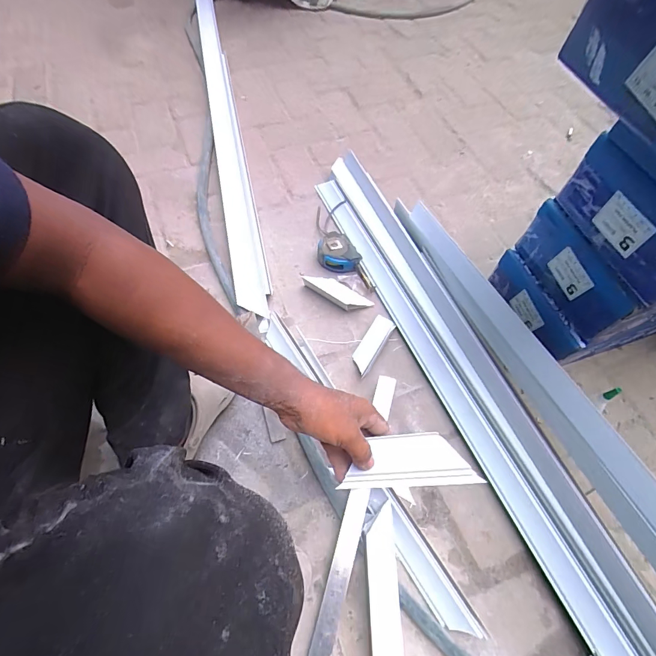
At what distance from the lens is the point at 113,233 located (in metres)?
0.31

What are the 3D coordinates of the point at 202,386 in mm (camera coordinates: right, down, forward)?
(-205, 96, 607)

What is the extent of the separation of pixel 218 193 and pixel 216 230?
12.8 cm

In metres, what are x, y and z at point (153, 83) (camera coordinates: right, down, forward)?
(-0.561, -0.784, 1.191)

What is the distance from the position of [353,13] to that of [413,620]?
1836 mm

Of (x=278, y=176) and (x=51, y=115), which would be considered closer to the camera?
(x=51, y=115)

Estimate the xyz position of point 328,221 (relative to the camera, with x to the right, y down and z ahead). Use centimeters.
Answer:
(0.1, -25.5, 88.8)

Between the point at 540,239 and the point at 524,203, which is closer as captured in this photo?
the point at 540,239

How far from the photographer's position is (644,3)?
0.27 metres

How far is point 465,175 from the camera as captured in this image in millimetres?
1012

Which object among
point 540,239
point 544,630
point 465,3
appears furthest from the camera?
point 465,3

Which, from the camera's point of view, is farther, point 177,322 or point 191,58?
point 191,58

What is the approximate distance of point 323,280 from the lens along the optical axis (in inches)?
31.52

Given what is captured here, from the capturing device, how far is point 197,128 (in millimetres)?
1033

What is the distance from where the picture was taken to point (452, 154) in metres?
1.05

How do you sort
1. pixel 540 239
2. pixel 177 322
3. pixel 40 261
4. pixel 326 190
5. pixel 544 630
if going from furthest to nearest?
pixel 326 190 > pixel 540 239 > pixel 544 630 > pixel 177 322 > pixel 40 261

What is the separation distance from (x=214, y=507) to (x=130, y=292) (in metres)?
0.21

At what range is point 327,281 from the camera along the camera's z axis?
0.80 meters

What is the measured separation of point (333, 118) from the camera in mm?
1109

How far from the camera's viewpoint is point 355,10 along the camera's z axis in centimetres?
139.6

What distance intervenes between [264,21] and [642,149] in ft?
4.54

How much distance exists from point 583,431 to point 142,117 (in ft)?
4.44

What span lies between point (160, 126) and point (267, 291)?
27.10 inches
